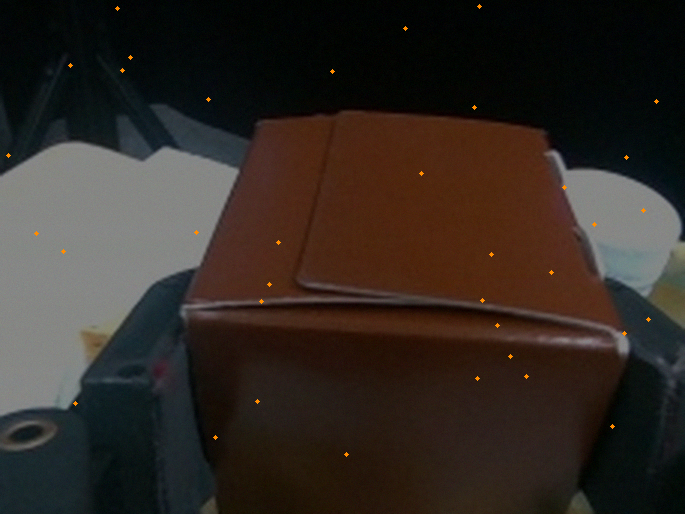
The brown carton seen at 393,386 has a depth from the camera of 7.9 cm.
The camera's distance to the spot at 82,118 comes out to 134.8 cm.
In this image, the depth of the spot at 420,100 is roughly 117.0 cm.
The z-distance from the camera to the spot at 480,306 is 7.7 cm.
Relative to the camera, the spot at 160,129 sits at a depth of 133.8 cm.
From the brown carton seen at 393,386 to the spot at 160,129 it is 134.4 cm.
